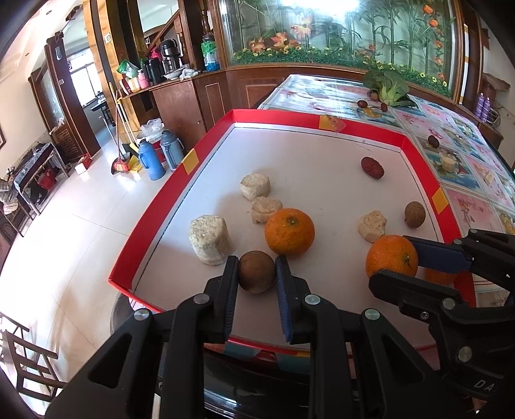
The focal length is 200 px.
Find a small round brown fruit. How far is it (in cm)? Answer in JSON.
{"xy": [256, 271], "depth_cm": 10.5}
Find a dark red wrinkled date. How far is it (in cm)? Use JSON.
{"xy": [371, 168], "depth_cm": 17.9}
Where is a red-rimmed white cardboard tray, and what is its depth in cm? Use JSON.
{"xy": [167, 190], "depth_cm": 15.8}
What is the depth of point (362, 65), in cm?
90.4
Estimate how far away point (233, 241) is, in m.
0.147
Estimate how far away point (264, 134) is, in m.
0.253
